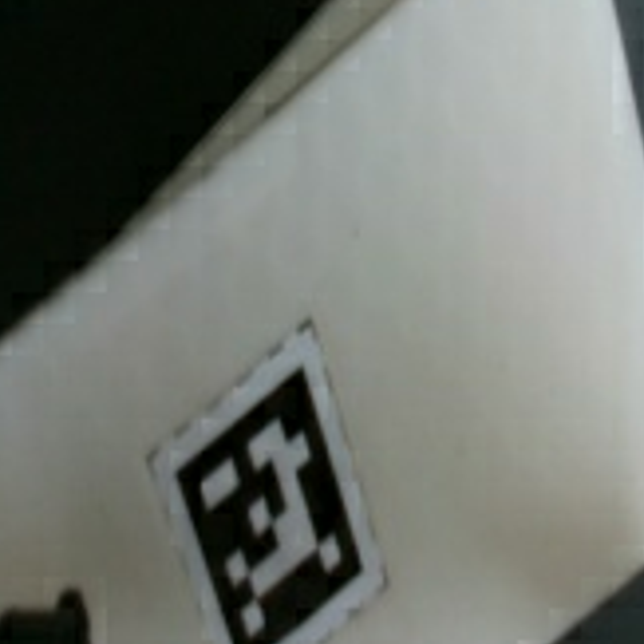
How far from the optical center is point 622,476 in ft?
0.285

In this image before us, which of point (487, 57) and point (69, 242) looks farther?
point (69, 242)

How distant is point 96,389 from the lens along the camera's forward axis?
0.084m

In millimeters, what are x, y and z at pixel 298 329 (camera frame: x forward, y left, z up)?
(84, 3, -1)

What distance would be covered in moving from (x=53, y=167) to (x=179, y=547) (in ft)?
0.597

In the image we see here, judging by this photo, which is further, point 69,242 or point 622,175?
point 69,242

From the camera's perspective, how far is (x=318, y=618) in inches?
3.54

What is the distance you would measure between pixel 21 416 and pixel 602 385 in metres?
0.078

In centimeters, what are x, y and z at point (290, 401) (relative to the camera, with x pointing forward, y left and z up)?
(8.5, 0.4, -0.6)

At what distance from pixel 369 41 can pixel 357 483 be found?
3.4 centimetres

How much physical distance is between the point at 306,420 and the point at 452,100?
0.102ft

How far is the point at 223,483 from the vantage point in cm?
8.7

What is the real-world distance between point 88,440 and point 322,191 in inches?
1.42

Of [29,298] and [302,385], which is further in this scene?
[29,298]

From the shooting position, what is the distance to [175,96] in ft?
0.791

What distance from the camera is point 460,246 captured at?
83 mm

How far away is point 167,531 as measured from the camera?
8.8 centimetres

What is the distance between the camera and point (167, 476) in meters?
0.086

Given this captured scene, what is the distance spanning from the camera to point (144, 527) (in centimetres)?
8.7

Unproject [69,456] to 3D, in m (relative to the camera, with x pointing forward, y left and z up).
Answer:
(0.086, 0.033, -0.010)
